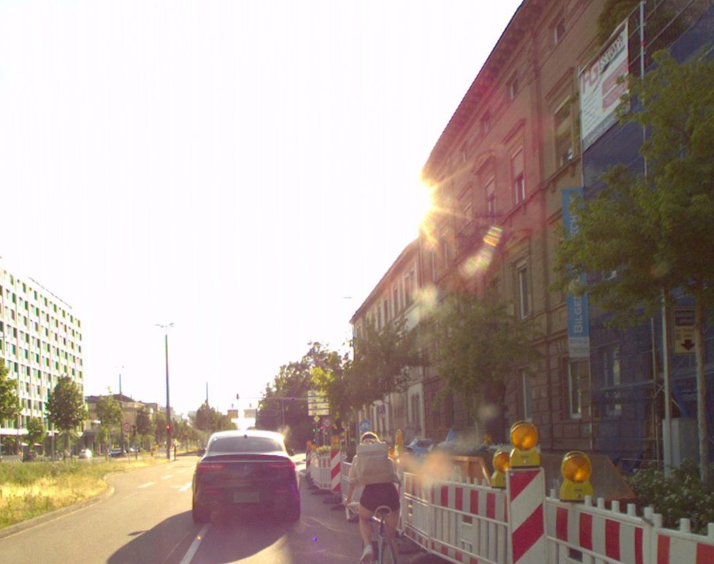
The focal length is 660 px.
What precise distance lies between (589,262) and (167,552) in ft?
24.1

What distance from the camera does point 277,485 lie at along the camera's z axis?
1087cm

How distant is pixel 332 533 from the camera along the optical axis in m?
10.1

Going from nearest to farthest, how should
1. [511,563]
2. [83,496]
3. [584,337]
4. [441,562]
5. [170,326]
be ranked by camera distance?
[511,563] < [441,562] < [83,496] < [584,337] < [170,326]

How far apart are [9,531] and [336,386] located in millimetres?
29592

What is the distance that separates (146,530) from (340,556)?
407 cm

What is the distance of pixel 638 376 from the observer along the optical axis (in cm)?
1444

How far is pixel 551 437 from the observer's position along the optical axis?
853 inches

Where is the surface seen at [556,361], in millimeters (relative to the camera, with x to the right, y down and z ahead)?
(6121, 2582, 21734)

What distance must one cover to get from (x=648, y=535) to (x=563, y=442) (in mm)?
18123

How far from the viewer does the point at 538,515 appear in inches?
208

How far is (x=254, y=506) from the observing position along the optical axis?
11.0 meters

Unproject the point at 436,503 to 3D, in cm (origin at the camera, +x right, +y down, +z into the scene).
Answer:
(94, 262, 775)

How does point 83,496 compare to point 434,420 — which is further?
point 434,420

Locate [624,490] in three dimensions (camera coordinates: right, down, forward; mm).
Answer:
(3379, 2650, 8601)

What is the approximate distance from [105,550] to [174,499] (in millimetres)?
8058

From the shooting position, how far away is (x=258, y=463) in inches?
428

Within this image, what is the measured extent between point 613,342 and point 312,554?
989 centimetres

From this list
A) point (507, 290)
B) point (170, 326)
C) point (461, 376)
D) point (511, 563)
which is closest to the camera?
point (511, 563)

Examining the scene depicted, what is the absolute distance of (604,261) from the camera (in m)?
9.89

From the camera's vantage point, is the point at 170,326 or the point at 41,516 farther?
the point at 170,326

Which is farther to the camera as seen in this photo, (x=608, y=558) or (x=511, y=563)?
(x=511, y=563)

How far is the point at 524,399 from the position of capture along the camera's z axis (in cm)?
2437
